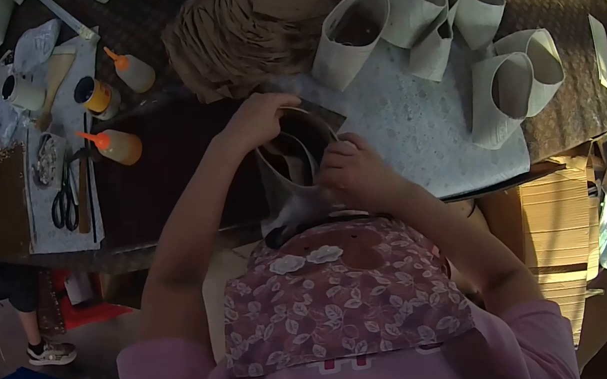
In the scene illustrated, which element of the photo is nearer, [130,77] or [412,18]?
[412,18]

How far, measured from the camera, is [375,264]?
29.2cm

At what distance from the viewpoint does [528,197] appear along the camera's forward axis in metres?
0.86

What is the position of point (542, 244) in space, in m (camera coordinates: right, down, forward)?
(0.831, 0.217, 0.825)

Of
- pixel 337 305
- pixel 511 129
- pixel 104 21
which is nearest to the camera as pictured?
pixel 337 305

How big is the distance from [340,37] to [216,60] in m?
0.27

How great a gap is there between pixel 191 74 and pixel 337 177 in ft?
1.29

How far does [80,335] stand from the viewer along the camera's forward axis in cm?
116.5

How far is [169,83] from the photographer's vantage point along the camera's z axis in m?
0.63

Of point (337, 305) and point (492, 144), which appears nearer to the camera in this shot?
point (337, 305)

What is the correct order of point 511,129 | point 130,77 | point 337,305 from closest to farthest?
point 337,305 < point 511,129 < point 130,77

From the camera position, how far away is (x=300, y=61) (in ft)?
1.94

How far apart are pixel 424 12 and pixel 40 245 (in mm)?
1107

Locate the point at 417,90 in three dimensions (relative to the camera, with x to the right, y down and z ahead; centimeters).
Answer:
(25.6, -21.5, 62.8)

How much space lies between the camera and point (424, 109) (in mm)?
627

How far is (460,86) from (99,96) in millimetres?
824

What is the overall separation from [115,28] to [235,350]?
0.82 metres

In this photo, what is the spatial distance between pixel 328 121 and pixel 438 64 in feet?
0.85

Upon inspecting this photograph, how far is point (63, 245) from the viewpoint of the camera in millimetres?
622

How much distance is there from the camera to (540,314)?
251mm

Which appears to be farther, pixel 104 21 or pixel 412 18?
pixel 104 21

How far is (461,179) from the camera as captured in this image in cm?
62.1

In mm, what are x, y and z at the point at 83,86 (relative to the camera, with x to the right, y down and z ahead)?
(-481, -213, 518)
